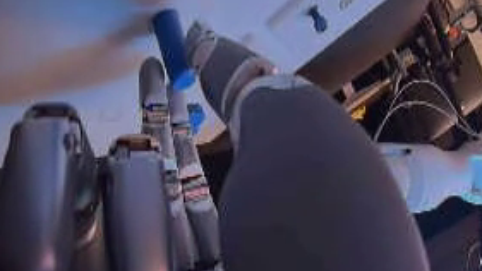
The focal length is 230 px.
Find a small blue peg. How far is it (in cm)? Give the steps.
Position in the image: (172, 42)
Endpoints: (161, 10), (185, 87)
Apparent size = √((185 - 161)² + (87 - 10)²) = 81 px
True size ≈ 4.2 cm
Depth = focal length × true size / apparent size = 230 × 4.2 / 81 = 11.9 cm
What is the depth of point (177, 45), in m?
0.118
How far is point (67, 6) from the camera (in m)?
0.093
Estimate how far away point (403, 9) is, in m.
0.346
